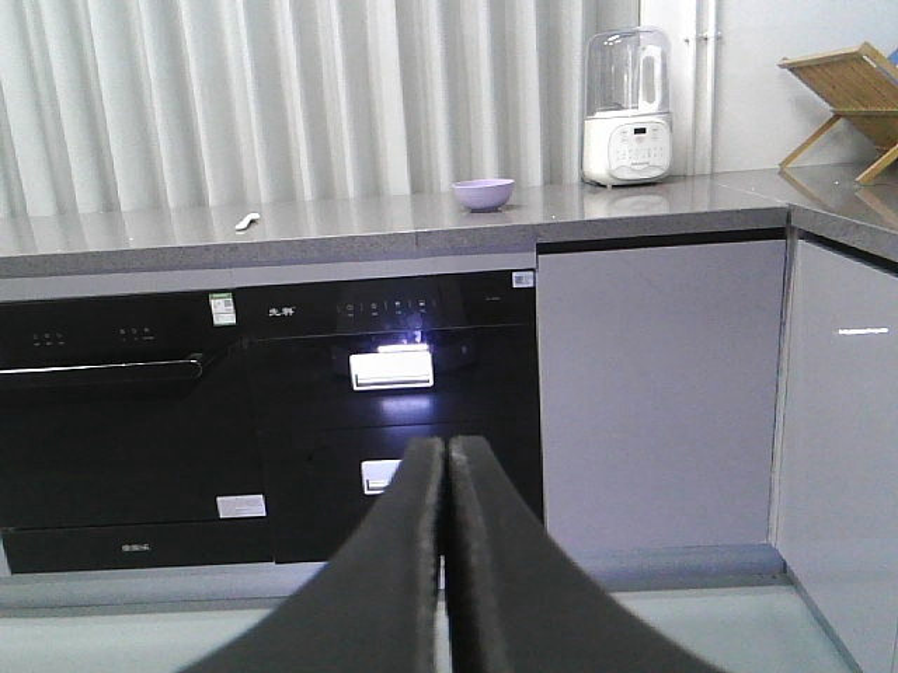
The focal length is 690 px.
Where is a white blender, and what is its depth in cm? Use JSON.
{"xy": [625, 97], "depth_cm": 170.1}
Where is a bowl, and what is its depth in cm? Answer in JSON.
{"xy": [479, 195], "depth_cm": 142.1}
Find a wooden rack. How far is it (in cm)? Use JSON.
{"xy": [856, 80], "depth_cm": 150.3}
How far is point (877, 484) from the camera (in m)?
1.058
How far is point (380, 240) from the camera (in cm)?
129.5
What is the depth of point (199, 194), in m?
1.973
